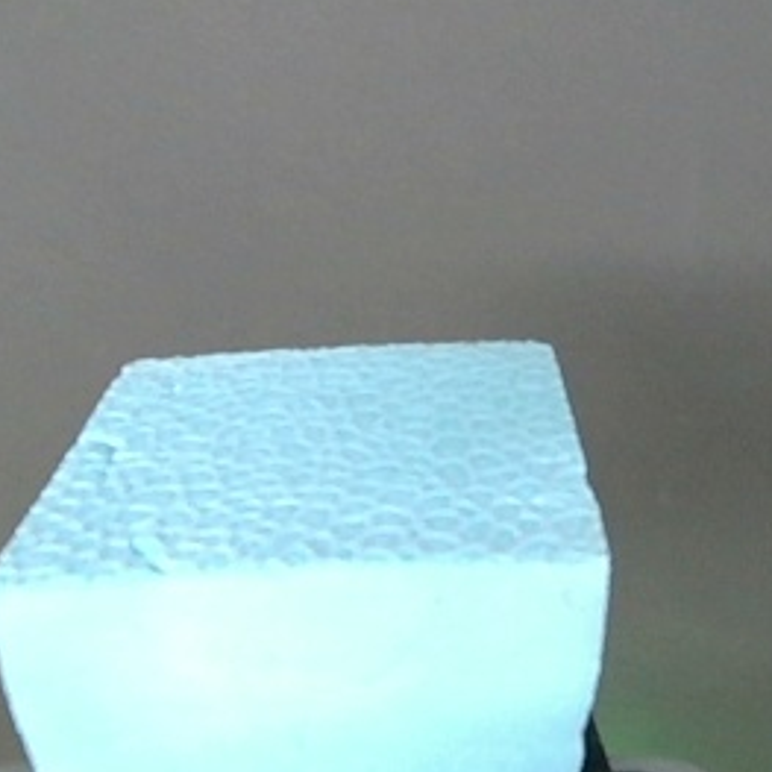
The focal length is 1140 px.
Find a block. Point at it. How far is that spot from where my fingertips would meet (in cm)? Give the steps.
Where the fingertips would meet: pixel (348, 754), depth ~ 16.4 cm
Block: pixel (297, 603), depth ~ 10.6 cm
Forward = object depth - fingertip depth = 10.6 - 16.4 = -5.8 cm
Right of the fingertips ~ -0.1 cm
Down from the fingertips ~ -3.6 cm
Total distance = sqrt(forward**2 + right**2 + down**2) = sqrt((-5.8)**2 + (-0.1)**2 + (-3.6)**2) = 6.8 cm
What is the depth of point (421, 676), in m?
0.11
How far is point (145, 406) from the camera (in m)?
0.14
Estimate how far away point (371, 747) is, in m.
0.11
